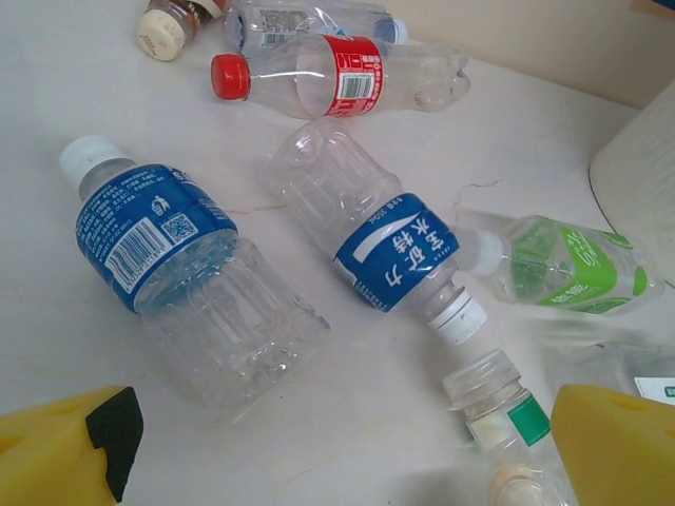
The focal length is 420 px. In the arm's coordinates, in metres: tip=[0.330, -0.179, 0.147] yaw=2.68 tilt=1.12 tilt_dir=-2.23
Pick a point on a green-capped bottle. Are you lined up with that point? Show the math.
Green-capped bottle: at (506, 412)
Where the gripper would land if it went straight down: (238, 482)
Error right in the picture ~ 0.126 m
Error up in the picture ~ 0.032 m
Picture right, in the arm's axes = (cos(yaw), sin(yaw)) = (cos(2.68), sin(2.68)) = (-0.895, 0.445)
Picture up, in the arm's axes = (-sin(yaw), cos(yaw)) = (-0.445, -0.895)
Move = error right * picture right + error up * picture up = 0.126 * (-0.895, 0.445) + 0.032 * (-0.445, -0.895) = (-0.127, 0.027) m
Target = tip + move = (0.330, -0.179) + (-0.127, 0.027) = (0.203, -0.152) m
Distance to move = sqrt((-0.127)**2 + 0.027**2) = 0.130 m
Lined up (within 0.02 m)? 0.130 >= 0.02, so no
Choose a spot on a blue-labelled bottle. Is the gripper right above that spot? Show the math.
Blue-labelled bottle: at (159, 233)
Where the gripper would land if it went straight down: (238, 482)
Error right in the picture ~ -0.058 m
Error up in the picture ~ 0.084 m
Picture right, in the arm's axes = (cos(yaw), sin(yaw)) = (cos(2.68), sin(2.68)) = (-0.895, 0.445)
Picture up, in the arm's axes = (-sin(yaw), cos(yaw)) = (-0.445, -0.895)
Move = error right * picture right + error up * picture up = -0.058 * (-0.895, 0.445) + 0.084 * (-0.445, -0.895) = (0.015, -0.101) m
Target = tip + move = (0.330, -0.179) + (0.015, -0.101) = (0.345, -0.280) m
Distance to move = sqrt(0.015**2 + (-0.101)**2) = 0.102 m
Lined up (within 0.02 m)? 0.102 >= 0.02, so no
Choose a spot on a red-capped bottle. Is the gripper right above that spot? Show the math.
Red-capped bottle: at (338, 79)
Where the gripper would land if it went straight down: (238, 482)
Error right in the picture ~ 0.027 m
Error up in the picture ~ 0.260 m
Picture right, in the arm's axes = (cos(yaw), sin(yaw)) = (cos(2.68), sin(2.68)) = (-0.895, 0.445)
Picture up, in the arm's axes = (-sin(yaw), cos(yaw)) = (-0.445, -0.895)
Move = error right * picture right + error up * picture up = 0.027 * (-0.895, 0.445) + 0.260 * (-0.445, -0.895) = (-0.140, -0.221) m
Target = tip + move = (0.330, -0.179) + (-0.140, -0.221) = (0.190, -0.400) m
Distance to move = sqrt((-0.140)**2 + (-0.221)**2) = 0.262 m
Lined up (within 0.02 m)? 0.262 >= 0.02, so no
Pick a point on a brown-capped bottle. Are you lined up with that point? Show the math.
Brown-capped bottle: at (164, 23)
Where the gripper would land if it went straight down: (238, 482)
Error right in the picture ~ -0.102 m
Error up in the picture ~ 0.286 m
Picture right, in the arm's axes = (cos(yaw), sin(yaw)) = (cos(2.68), sin(2.68)) = (-0.895, 0.445)
Picture up, in the arm's axes = (-sin(yaw), cos(yaw)) = (-0.445, -0.895)
Move = error right * picture right + error up * picture up = -0.102 * (-0.895, 0.445) + 0.286 * (-0.445, -0.895) = (-0.036, -0.301) m
Target = tip + move = (0.330, -0.179) + (-0.036, -0.301) = (0.294, -0.480) m
Distance to move = sqrt((-0.036)**2 + (-0.301)**2) = 0.303 m
Lined up (within 0.02 m)? 0.303 >= 0.02, so no
